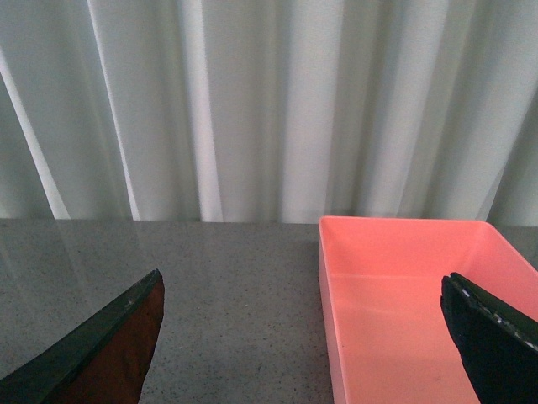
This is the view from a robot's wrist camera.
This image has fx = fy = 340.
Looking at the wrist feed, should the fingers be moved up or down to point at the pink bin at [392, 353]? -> Down, toward the pink bin.
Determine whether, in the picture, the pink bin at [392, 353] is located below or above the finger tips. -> The pink bin at [392, 353] appears below the finger tips in the picture.
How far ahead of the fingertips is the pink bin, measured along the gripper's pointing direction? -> Still 18.8cm.
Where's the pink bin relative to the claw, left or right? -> From what I can see, right.
